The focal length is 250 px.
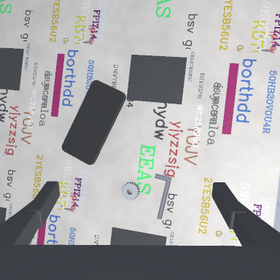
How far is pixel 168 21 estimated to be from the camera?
0.443 meters

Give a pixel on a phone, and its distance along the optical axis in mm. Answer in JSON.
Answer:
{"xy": [93, 122], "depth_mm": 453}

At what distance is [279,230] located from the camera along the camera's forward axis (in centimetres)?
113.7

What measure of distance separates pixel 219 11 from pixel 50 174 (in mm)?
422

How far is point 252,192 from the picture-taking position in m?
0.418

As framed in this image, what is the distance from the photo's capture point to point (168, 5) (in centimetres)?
44.3

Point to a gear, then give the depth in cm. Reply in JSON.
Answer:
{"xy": [127, 192], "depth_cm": 43.7}

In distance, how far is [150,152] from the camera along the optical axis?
445 mm

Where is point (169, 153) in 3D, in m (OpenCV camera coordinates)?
(0.052, 0.024, 0.440)

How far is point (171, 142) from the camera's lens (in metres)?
0.440

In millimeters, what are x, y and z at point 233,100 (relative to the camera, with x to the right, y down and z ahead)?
(159, -67, 425)

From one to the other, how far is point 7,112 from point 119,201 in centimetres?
28.3

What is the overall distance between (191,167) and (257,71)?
0.195 metres

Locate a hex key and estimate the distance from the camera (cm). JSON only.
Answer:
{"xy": [164, 194], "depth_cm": 43.3}

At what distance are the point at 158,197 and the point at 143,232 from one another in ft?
0.227

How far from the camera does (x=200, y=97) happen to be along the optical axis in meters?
0.433

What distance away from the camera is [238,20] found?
0.425 metres
